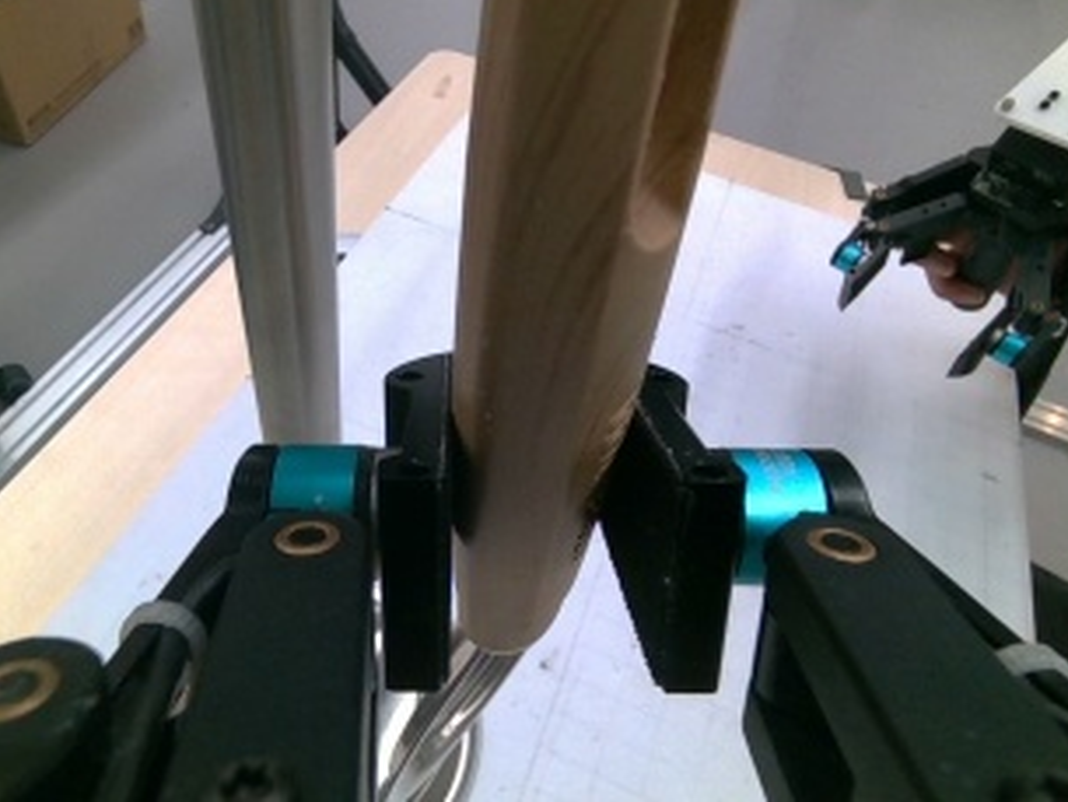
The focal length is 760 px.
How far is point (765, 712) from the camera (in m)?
0.076
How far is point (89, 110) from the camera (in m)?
1.741
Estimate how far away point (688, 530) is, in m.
0.078
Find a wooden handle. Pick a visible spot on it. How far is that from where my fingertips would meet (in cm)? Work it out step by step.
Where the fingertips would meet: at (520, 431), depth ≈ 11.4 cm
Wooden handle: at (600, 29), depth ≈ 6.0 cm
Forward = object depth - fingertip depth = 6.0 - 11.4 = -5.4 cm
Right of the fingertips ≈ 0.2 cm
Down from the fingertips ≈ -3.5 cm
Distance = sqrt(forward^2 + right^2 + down^2) = sqrt((-5.4)^2 + 0.2^2 + (-3.5)^2) = 6.4 cm
